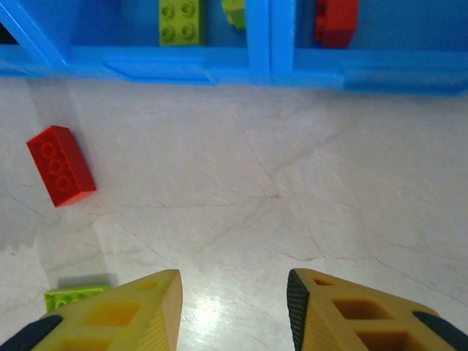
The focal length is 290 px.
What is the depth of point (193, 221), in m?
0.242
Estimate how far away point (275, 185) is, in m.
0.225
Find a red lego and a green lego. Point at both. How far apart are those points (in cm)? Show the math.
Red lego: at (55, 153), depth ≈ 24.5 cm
Green lego: at (180, 16), depth ≈ 21.3 cm
Gap in the image plane ≈ 15.1 cm
Depth gap = 24.5 − 21.3 = 3.2 cm
Total distance = √(gap in the image plane² + depth gap²) = √(15.1² + 3.2²) = 15.4 cm
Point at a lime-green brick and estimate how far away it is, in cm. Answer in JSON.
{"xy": [236, 20], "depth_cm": 20.6}
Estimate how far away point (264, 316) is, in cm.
23.2
